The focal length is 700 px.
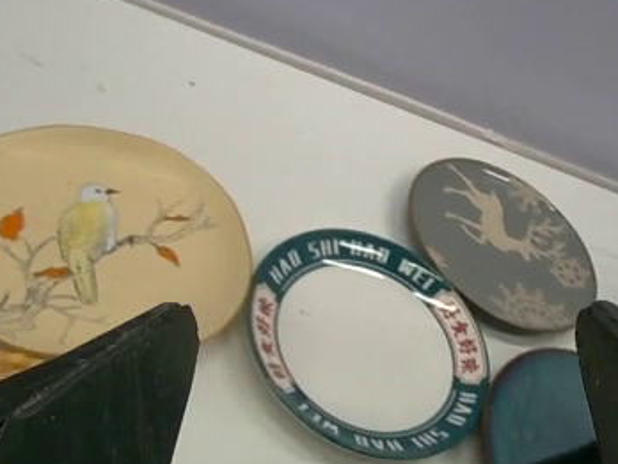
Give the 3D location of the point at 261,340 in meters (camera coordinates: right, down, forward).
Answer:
(-0.031, 0.074, 0.483)

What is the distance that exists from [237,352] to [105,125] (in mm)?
222

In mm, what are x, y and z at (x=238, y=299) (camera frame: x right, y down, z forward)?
(-47, 46, 490)

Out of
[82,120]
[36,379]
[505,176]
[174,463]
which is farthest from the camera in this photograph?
[505,176]

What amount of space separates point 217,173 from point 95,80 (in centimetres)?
12.9

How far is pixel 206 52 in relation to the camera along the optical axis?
697mm

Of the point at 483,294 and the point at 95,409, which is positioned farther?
the point at 483,294

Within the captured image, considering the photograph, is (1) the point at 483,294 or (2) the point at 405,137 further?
(2) the point at 405,137

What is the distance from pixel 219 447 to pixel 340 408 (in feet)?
0.296

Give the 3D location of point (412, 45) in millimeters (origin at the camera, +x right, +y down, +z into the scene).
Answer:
(114, -204, 753)

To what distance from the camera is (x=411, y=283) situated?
0.579 metres

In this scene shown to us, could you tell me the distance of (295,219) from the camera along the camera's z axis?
593 mm

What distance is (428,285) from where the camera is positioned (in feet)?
1.898

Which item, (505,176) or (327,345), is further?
(505,176)

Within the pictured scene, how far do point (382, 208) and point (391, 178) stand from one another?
0.049m

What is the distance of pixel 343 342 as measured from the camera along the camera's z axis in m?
0.526

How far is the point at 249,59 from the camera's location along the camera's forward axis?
718 mm

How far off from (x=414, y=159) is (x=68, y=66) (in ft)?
1.083

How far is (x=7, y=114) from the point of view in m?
0.552

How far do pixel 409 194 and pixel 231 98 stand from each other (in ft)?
0.616

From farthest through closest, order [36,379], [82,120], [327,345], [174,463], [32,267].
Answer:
[82,120]
[327,345]
[32,267]
[174,463]
[36,379]

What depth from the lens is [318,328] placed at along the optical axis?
526 mm

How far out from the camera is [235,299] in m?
0.490
